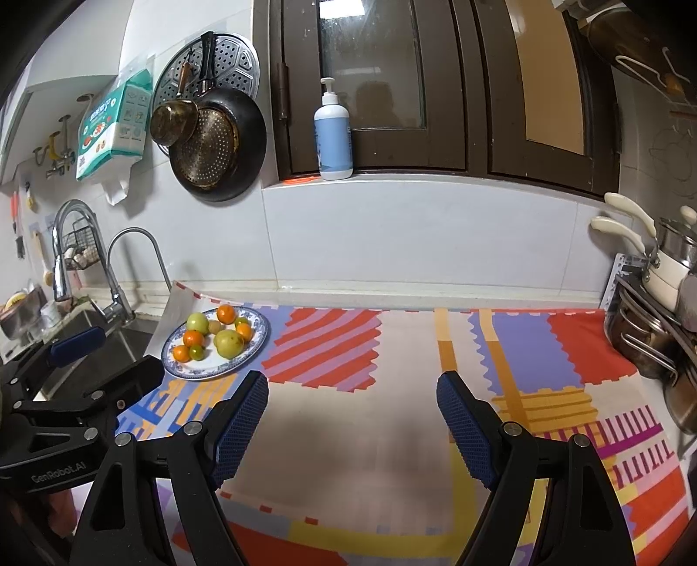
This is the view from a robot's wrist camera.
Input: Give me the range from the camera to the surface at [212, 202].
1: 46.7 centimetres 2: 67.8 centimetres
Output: 1
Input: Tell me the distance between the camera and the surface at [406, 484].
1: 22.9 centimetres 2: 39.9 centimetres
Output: 1
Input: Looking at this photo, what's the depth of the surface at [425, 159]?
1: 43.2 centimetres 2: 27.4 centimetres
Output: 1
